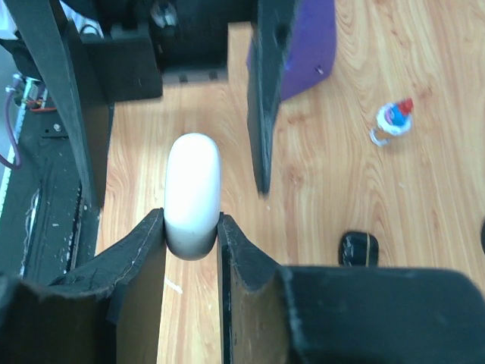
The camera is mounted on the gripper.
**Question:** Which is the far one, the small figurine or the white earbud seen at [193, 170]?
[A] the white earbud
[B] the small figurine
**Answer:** B

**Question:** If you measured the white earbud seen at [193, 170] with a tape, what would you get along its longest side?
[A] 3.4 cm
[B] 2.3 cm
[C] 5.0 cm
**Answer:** C

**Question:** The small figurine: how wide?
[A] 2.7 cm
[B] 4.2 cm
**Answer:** B

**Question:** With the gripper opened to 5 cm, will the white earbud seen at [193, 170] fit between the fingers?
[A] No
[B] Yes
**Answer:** B

